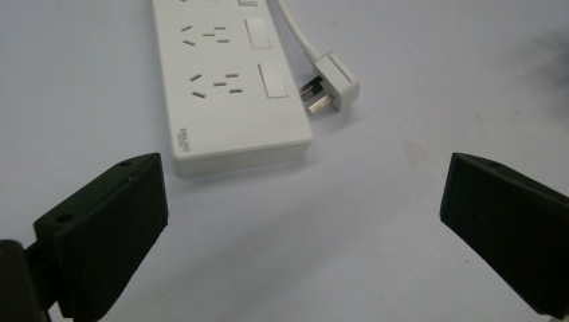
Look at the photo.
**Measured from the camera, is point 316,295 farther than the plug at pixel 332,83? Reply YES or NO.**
NO

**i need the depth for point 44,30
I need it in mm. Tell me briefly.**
The z-distance from the camera to point 44,30 is 206 mm.

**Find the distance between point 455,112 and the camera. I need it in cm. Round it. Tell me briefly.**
Point 455,112 lies at roughly 26 cm from the camera.

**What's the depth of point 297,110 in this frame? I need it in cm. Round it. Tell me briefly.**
Measured from the camera, point 297,110 is 19 cm away.

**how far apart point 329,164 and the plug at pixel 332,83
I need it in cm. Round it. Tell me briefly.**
The distance of point 329,164 from the plug at pixel 332,83 is about 6 cm.

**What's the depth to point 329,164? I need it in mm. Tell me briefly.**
The distance from the camera to point 329,164 is 207 mm.

